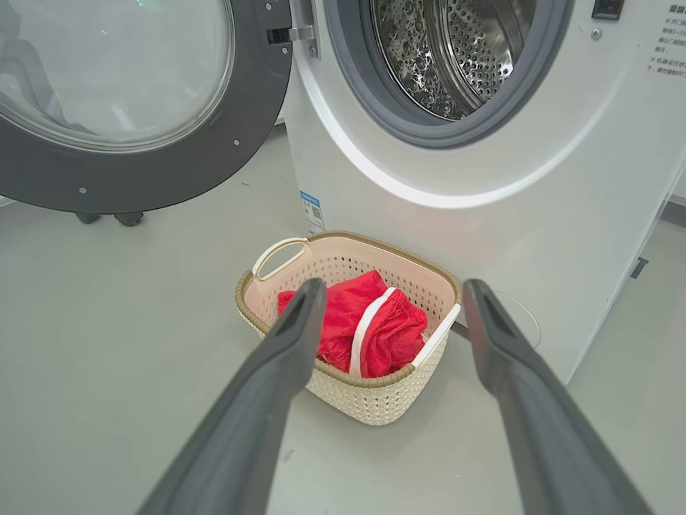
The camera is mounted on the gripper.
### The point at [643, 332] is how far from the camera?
51.8cm

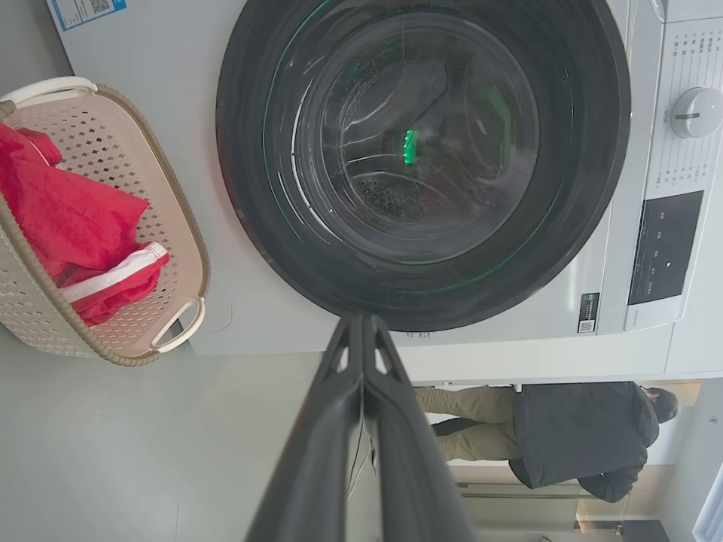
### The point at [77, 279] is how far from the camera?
36.4cm

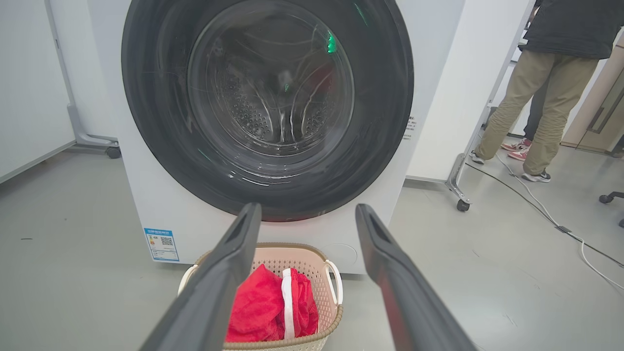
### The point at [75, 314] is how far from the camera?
40.5cm

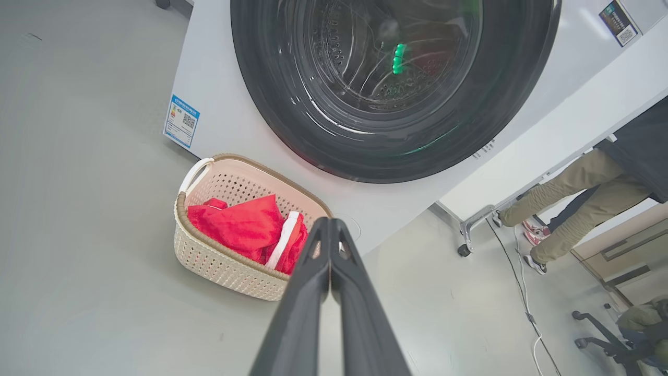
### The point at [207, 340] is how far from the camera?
38.1cm

